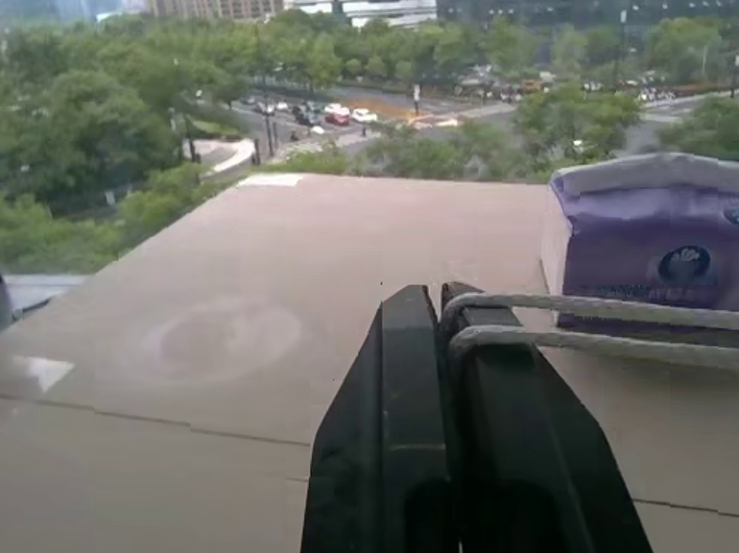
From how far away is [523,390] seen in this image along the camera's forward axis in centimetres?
6.8

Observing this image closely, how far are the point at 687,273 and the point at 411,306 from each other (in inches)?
11.00

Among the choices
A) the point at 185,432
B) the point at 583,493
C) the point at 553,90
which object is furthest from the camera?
the point at 553,90

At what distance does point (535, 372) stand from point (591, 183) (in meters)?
0.33

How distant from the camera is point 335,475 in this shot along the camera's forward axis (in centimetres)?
6.2

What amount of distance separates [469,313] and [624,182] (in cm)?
32.2

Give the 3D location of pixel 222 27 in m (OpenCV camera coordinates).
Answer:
(-0.295, -0.502, 1.174)

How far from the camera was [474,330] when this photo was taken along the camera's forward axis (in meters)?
0.08

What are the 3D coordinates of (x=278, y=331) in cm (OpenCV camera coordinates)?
(-5.8, 3.5, 37.6)

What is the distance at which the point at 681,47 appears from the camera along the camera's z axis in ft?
3.63

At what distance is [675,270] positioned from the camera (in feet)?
1.02

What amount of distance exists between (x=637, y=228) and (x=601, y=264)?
1.06 inches

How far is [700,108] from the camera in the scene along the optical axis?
1128 millimetres

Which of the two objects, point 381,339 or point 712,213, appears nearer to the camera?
point 381,339

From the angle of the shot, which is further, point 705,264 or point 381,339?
point 705,264

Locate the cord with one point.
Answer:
(622, 307)

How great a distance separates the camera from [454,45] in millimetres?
1199

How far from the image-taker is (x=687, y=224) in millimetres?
304
